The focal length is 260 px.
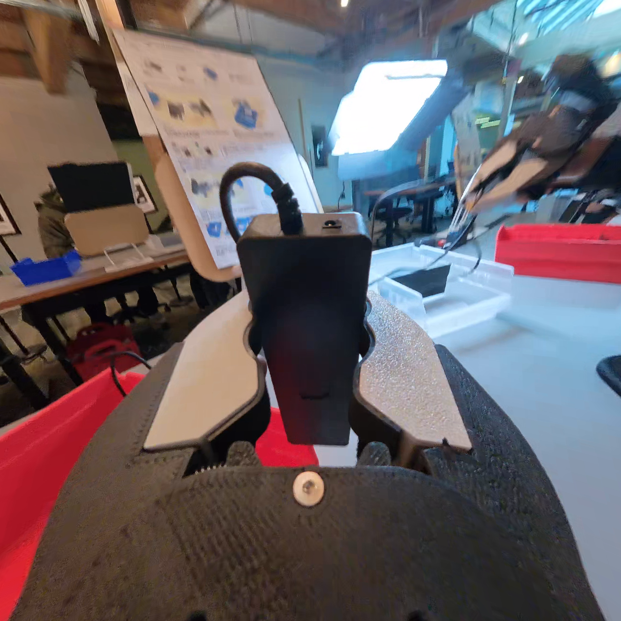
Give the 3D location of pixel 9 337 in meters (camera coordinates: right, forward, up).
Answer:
(-2.791, 2.417, -0.253)

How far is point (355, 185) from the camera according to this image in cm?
89.8

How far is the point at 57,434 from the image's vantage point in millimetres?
296

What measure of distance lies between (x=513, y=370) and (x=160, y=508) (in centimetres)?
49.3

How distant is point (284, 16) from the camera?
12.709 feet

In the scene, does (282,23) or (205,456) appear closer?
(205,456)

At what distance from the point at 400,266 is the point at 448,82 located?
43.0cm

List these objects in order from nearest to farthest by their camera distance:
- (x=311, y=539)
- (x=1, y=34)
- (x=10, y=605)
1. (x=311, y=539)
2. (x=10, y=605)
3. (x=1, y=34)

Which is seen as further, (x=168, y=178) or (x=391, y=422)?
(x=168, y=178)

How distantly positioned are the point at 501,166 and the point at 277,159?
0.43m

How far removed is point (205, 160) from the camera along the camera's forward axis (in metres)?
0.49

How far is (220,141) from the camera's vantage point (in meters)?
0.52

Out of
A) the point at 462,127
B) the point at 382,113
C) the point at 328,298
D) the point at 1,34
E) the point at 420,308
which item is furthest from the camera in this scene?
the point at 1,34

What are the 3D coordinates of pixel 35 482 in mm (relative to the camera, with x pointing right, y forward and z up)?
(-294, 278, -184)

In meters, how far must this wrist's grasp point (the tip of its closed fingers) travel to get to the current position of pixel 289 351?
0.04

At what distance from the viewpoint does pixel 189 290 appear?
117.66 inches

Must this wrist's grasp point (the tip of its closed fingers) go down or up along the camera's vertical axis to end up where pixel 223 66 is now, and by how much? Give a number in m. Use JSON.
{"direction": "up", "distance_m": 0.506}

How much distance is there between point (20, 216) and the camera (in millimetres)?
4110

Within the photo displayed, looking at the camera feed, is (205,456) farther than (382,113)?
No

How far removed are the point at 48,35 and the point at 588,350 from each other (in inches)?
224.63

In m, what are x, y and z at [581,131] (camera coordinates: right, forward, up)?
(0.329, 0.316, 0.218)

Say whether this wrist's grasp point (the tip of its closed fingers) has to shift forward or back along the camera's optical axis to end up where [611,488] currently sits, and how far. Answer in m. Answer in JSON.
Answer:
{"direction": "forward", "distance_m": 0.104}

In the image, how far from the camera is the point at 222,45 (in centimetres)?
382.1

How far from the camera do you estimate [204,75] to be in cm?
52.4

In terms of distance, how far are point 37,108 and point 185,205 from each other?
638.5 cm

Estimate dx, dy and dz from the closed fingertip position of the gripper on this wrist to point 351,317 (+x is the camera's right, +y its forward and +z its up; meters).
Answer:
(0.017, -0.039, -0.012)

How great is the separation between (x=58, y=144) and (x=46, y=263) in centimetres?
503.9
